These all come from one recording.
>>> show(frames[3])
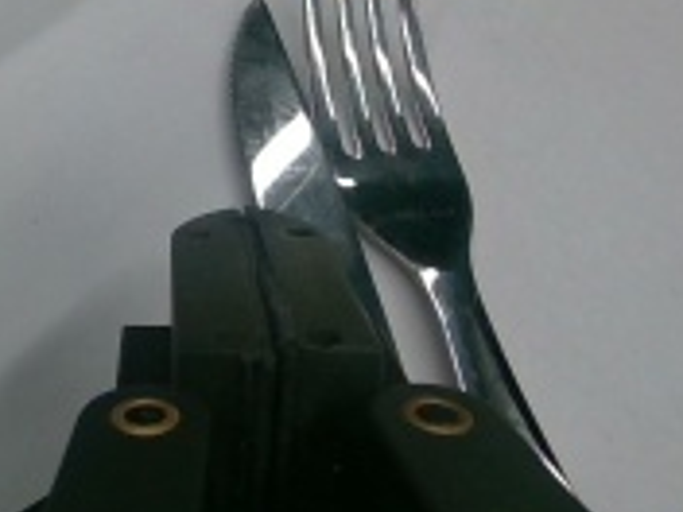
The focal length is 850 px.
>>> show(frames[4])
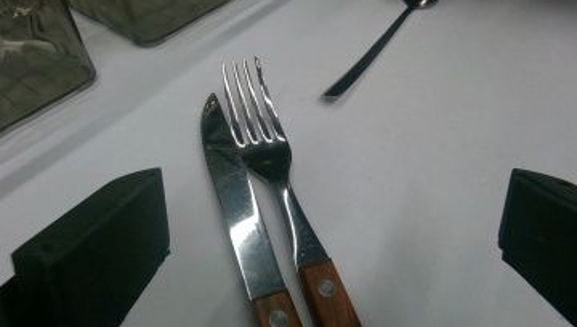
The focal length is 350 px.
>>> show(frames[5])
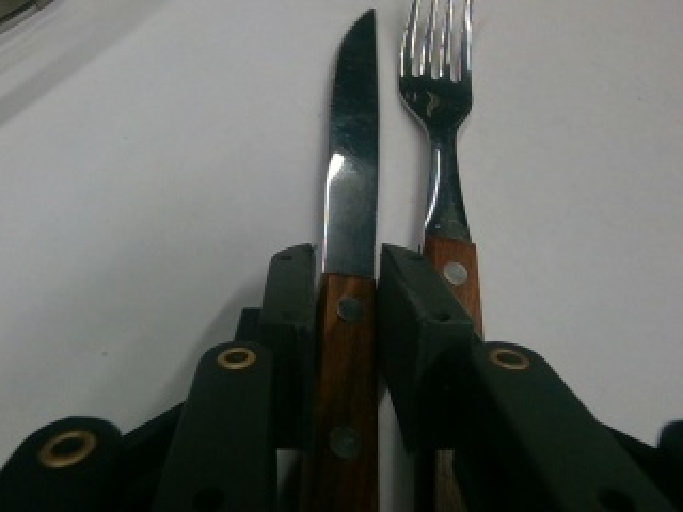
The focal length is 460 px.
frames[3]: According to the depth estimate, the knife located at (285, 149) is 5.9 inches from the camera.
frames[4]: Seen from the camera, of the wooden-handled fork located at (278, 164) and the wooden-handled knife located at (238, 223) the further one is the wooden-handled fork.
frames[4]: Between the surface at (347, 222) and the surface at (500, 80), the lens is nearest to the surface at (347, 222).
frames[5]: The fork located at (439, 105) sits 5.9 inches from the camera.
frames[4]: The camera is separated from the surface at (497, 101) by 7.9 inches.
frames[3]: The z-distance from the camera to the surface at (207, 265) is 3.5 inches.
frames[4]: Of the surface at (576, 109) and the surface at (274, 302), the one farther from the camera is the surface at (576, 109).
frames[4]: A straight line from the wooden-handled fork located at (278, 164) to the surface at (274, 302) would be 2.4 inches long.
